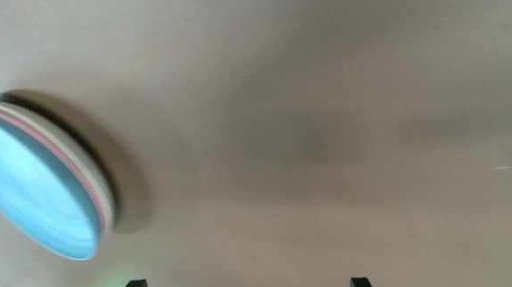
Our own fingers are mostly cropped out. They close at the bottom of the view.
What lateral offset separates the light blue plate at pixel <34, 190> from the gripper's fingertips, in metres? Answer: 0.258 m to the left
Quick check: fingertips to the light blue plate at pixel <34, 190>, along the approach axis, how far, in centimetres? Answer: approximately 22.4 cm
